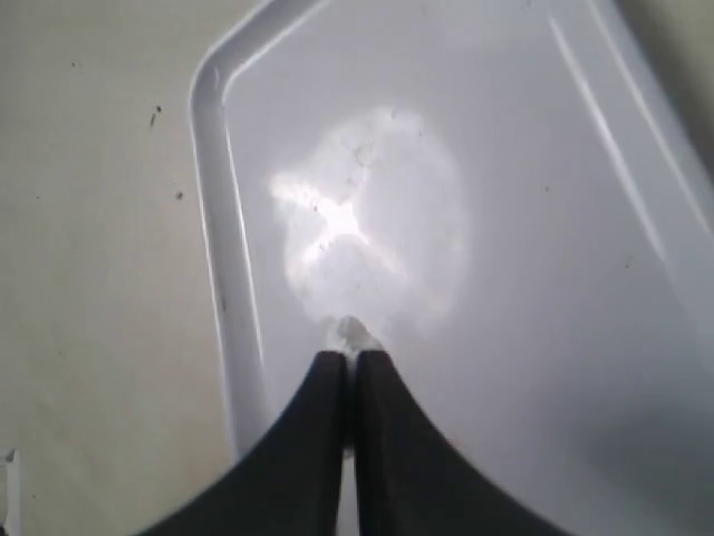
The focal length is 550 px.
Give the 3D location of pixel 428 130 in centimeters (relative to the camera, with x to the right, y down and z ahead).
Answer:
(2.7, -4.2, 20.3)

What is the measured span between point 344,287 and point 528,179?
8.2cm

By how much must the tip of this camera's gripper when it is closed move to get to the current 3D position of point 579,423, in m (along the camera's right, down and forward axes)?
(0.063, 0.018, 0.034)

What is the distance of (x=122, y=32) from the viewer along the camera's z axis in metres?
0.38

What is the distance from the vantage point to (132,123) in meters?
0.35

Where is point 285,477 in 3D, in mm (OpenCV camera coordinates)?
(-9, 30, 71)

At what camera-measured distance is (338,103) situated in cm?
23.5

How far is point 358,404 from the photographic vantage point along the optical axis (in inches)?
4.01

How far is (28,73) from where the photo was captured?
1.596 feet

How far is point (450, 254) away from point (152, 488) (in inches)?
7.97

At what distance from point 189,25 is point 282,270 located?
179 millimetres

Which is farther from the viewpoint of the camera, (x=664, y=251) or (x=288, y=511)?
(x=664, y=251)

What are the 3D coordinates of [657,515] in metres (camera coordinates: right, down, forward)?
(0.076, 0.068, 0.139)

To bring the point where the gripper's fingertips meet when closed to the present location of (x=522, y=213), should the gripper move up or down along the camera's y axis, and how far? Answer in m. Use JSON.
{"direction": "up", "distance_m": 0.042}

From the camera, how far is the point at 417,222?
199mm

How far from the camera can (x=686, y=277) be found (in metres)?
0.14

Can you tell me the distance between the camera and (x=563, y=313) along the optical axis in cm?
16.2

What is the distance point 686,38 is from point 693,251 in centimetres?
6.1

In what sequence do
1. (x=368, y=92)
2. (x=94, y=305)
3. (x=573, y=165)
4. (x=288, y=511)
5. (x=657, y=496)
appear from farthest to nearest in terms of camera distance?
(x=94, y=305) > (x=368, y=92) > (x=573, y=165) > (x=657, y=496) > (x=288, y=511)

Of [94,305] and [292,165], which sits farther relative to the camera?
[94,305]

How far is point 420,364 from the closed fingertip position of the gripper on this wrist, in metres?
0.07

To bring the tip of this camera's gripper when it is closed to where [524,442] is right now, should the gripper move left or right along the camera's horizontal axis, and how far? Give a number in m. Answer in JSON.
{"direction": "right", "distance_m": 0.051}

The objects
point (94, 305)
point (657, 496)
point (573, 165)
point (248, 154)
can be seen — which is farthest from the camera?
point (94, 305)

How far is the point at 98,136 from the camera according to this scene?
0.38 meters

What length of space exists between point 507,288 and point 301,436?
0.355ft

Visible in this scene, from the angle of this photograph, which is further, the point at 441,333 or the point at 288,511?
the point at 441,333

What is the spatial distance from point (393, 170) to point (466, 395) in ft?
0.28
